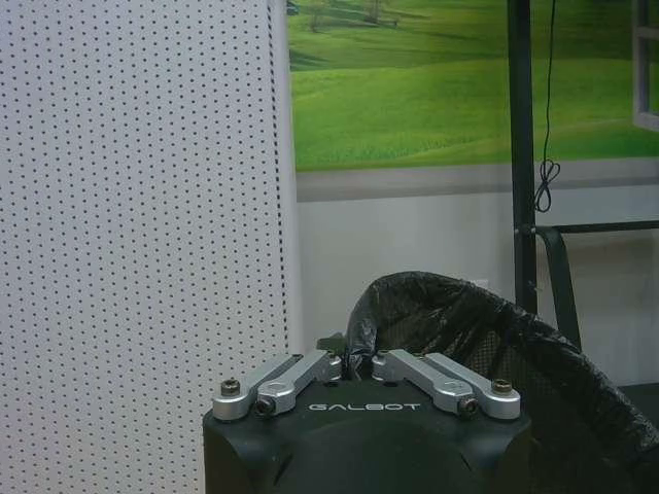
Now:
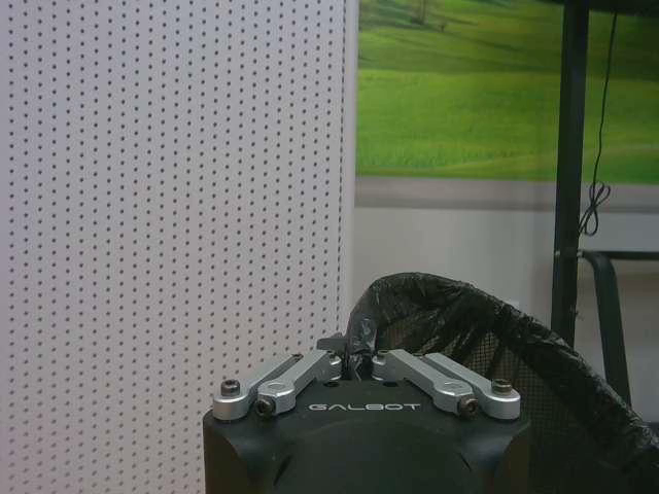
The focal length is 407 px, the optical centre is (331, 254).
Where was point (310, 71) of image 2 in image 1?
[243, 85]
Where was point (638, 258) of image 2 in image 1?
[585, 231]
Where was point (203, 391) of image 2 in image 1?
[170, 374]
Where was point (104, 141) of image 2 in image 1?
[67, 162]
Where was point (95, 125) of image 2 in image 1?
[58, 148]
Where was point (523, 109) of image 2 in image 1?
[479, 95]
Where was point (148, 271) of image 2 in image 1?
[115, 272]
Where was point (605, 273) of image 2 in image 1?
[556, 246]
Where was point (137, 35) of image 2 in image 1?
[88, 66]
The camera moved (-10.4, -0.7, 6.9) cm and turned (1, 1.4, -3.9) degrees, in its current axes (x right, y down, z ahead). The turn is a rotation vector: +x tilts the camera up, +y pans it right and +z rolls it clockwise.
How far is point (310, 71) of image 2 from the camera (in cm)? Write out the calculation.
Same point in image 1: (243, 85)
Lens distortion: small
Corrected for the turn = (243, 85) rotated by (-1, -1.4, 3.9) degrees = (245, 87)
Disparity in x = 245 − 310 = -65 px
Pixels from centre = 245 − 331 = -86 px
Depth = (focal length × move right − pixels from centre × move ahead) / disparity = (407 × (-10.4) − (-86) × 6.9) / (-65) = (-4232.8 − (-593.4)) / (-65) = -3639.4 / (-65) = 56.0 cm
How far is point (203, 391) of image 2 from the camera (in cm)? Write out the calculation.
Same point in image 1: (170, 374)
Lens distortion: small
Corrected for the turn = (170, 374) rotated by (-1, -1.4, 3.9) degrees = (149, 371)
Disparity in x = 149 − 203 = -54 px
Pixels from centre = 149 − 331 = -182 px
Depth = (focal length × move right − pixels from centre × move ahead) / disparity = (407 × (-10.4) − (-182) × 6.9) / (-54) = (-4232.8 − (-1255.8)) / (-54) = -2977 / (-54) = 55.1 cm
